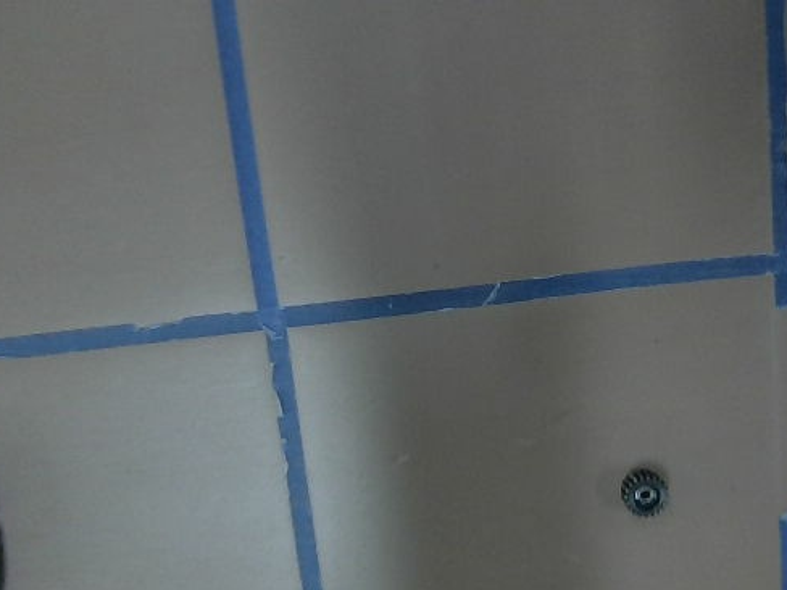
How wide is the small black bearing gear at pixel column 642, row 490, so I know how far to open the claw? A rough figure will do.
Answer: 2 cm
